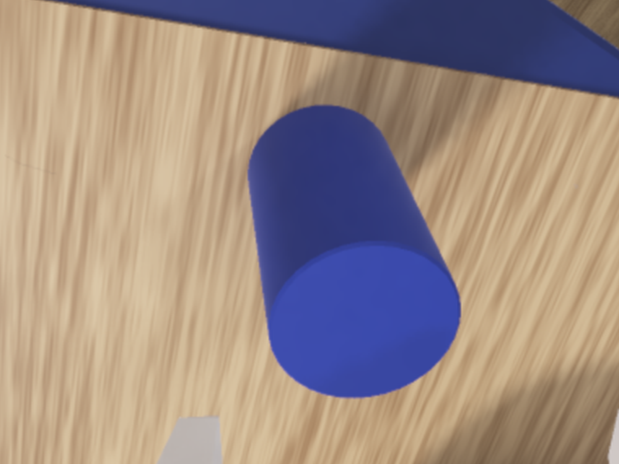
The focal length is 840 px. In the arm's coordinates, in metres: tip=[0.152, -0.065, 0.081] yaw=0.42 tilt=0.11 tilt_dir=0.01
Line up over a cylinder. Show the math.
Cylinder: pixel (346, 258)
Spot straight below the gripper: (370, 292)
Gap right in the image: about -0.005 m
Gap up in the image: about 0.009 m
Image right, in the arm's axes = (cos(yaw), sin(yaw)) = (cos(0.42), sin(0.42)) = (0.913, 0.408)
Image up, in the arm's axes = (-sin(yaw), cos(yaw)) = (-0.408, 0.913)
Move = gap right * image right + gap up * image up = -0.005 * (0.913, 0.408) + 0.009 * (-0.408, 0.913) = (-0.008, 0.006) m
Target = tip + move = (0.152, -0.065) + (-0.008, 0.006) = (0.144, -0.059) m
Distance to move = sqrt((-0.008)^2 + 0.006^2) = 0.010 m
Lined up before moving (within 0.02 m)? 0.010 < 0.02, so yes
